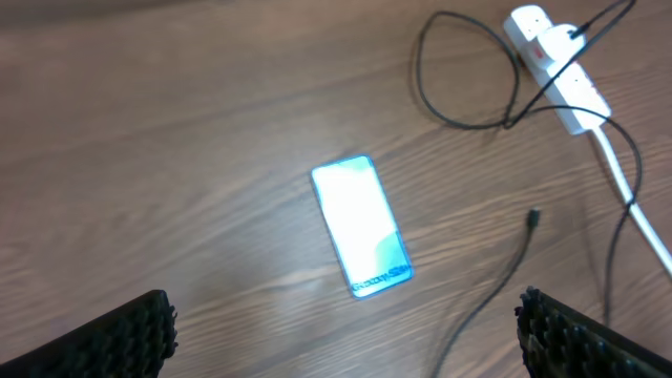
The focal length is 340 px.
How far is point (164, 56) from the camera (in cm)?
41.8
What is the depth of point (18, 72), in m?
0.382
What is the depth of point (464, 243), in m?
0.423
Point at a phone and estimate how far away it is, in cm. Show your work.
Location: (368, 240)
Edges: (338, 160), (385, 289)
Size in the image = √((385 − 338)² + (289 − 160)²) = 137 px
Real size ≈ 15.8 cm
Depth = focal length × real size / size in the image = 340 × 15.8 / 137 = 39.2 cm
